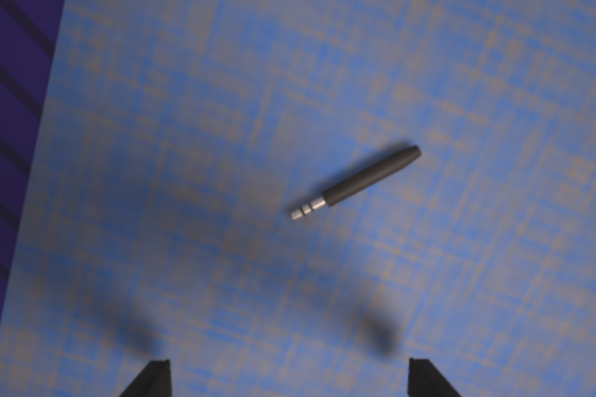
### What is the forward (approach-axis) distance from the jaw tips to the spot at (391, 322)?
1.3cm.

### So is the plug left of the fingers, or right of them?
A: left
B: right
B

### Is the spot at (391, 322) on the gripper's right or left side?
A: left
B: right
B

